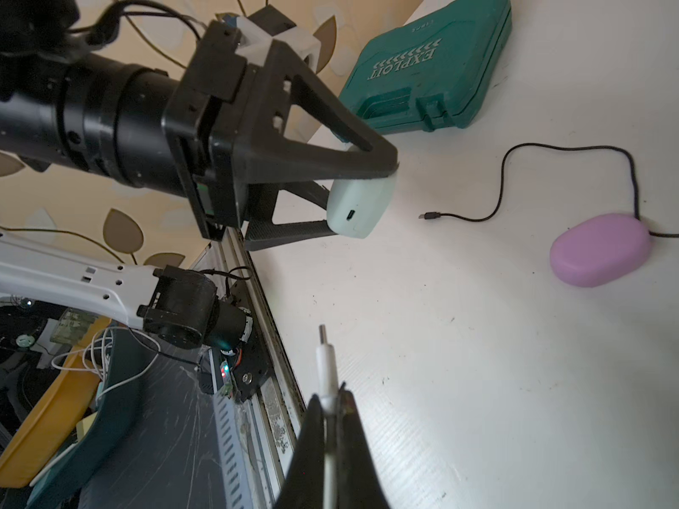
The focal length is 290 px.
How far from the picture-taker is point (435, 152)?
15.03 inches

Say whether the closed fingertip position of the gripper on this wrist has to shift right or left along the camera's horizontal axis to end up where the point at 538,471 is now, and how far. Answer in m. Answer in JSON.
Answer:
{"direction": "right", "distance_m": 0.138}

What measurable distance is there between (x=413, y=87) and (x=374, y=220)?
0.303 m

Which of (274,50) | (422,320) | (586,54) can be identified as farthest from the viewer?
(586,54)

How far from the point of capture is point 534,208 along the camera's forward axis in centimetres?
27.9

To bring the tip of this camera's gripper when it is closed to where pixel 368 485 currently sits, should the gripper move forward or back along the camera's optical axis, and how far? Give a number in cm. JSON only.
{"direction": "back", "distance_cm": 3.1}

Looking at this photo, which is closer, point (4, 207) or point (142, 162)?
point (142, 162)

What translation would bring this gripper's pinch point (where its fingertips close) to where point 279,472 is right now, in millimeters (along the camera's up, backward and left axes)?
(-173, -216, 62)

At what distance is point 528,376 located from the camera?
227mm

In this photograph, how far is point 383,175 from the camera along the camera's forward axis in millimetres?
146

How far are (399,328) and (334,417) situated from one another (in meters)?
0.229

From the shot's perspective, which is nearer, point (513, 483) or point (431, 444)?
point (513, 483)

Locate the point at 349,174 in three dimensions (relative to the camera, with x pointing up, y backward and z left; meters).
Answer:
(0.036, -0.138, -0.005)

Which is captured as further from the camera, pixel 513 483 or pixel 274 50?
pixel 513 483

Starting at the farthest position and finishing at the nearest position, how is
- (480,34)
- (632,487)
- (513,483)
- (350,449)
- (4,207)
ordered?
(4,207) → (480,34) → (513,483) → (632,487) → (350,449)

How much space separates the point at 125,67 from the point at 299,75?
88 mm

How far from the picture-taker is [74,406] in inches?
21.33

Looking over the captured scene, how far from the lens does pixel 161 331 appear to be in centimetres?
33.8

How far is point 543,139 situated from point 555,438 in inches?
10.11

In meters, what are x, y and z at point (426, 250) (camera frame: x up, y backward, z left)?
(0.005, -0.326, -0.098)

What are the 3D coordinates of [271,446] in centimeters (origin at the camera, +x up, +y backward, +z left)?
(-20.7, -33.1, 7.9)

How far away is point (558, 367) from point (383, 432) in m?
0.151

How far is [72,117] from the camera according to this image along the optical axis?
13.1cm

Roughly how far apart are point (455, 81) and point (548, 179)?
150 millimetres

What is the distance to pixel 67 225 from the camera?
53.2 centimetres

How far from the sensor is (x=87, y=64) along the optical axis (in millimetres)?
134

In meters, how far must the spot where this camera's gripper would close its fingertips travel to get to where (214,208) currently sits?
0.107
